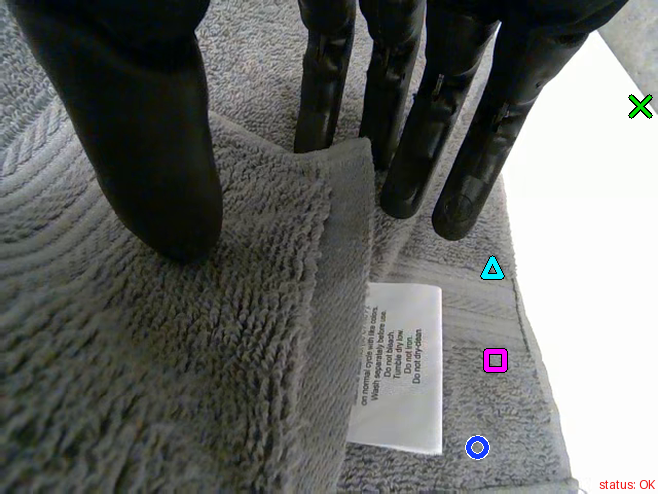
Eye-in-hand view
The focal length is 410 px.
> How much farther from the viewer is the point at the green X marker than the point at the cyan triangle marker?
Around 0.271 m
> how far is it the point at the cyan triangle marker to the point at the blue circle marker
Around 0.081 m
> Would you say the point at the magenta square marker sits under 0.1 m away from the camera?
No
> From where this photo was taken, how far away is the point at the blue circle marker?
Around 0.145 m
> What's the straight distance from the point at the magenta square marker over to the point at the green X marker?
Around 0.464 m
